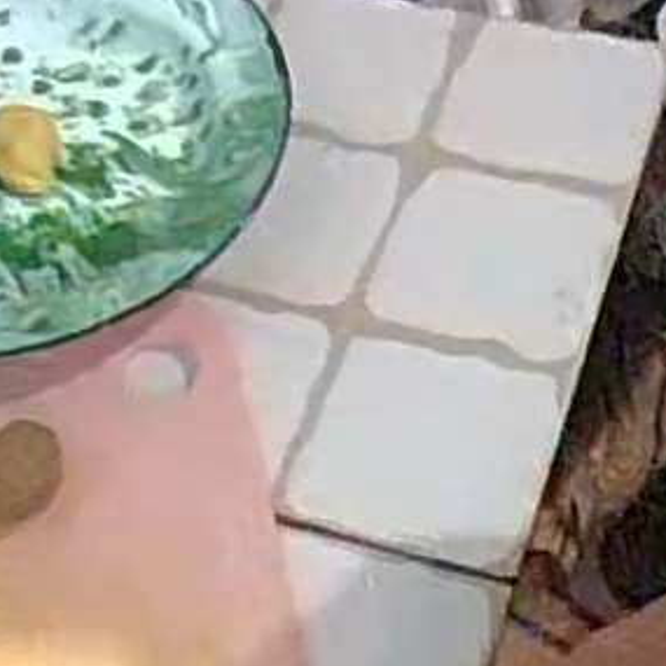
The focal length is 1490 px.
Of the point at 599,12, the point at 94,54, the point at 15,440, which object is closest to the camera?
the point at 15,440

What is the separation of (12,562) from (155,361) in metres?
0.088

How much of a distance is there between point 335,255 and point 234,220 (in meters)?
0.042

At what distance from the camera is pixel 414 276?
541mm

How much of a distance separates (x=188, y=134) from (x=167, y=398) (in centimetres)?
12.5

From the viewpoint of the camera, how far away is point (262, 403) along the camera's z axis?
511 mm

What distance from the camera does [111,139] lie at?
58.7 cm

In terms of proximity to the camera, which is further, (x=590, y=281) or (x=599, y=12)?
(x=599, y=12)

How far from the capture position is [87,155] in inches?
22.82

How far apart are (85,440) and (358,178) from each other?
149 millimetres

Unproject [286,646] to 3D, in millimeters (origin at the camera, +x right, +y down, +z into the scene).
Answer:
(-15, 98, 463)

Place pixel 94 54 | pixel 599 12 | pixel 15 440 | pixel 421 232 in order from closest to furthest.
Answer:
pixel 15 440, pixel 421 232, pixel 94 54, pixel 599 12

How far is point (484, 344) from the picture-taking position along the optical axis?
1.724 ft

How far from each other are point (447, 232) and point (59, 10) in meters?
0.189

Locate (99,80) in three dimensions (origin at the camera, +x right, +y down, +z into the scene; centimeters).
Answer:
(-9.5, -10.3, 61.0)

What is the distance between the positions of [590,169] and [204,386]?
0.169 m

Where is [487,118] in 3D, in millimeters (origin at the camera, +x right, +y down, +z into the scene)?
(60, -83, 581)

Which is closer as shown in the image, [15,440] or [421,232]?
[15,440]

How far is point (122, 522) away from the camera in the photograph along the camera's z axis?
1.583 ft

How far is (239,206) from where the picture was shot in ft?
1.741

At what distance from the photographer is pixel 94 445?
49.4cm

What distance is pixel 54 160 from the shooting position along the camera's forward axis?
572 millimetres
